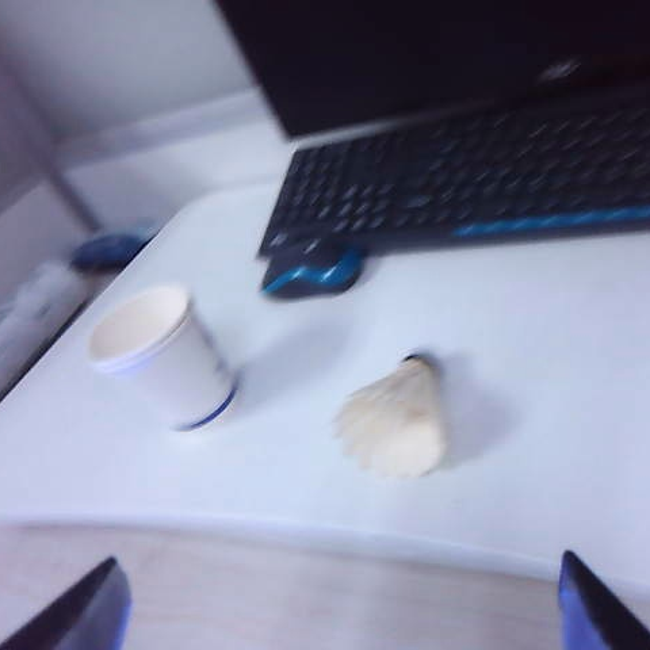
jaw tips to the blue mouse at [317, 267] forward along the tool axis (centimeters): 39
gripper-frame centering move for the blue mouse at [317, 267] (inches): left by 3; down by 6
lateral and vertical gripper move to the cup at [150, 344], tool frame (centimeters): left by 15; down by 13
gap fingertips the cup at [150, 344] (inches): 12
